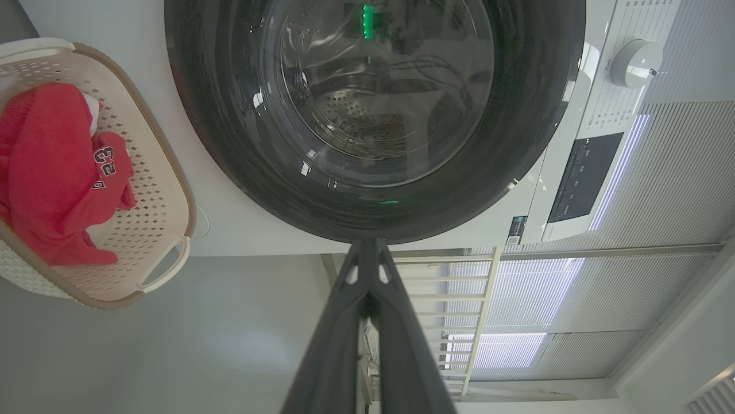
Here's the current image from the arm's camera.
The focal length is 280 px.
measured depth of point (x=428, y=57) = 38.3 cm.
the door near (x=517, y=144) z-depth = 36.9 cm.
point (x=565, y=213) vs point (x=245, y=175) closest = Point (x=245, y=175).
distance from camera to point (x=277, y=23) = 35.5 cm.
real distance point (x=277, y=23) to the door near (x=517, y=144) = 35.4 cm.
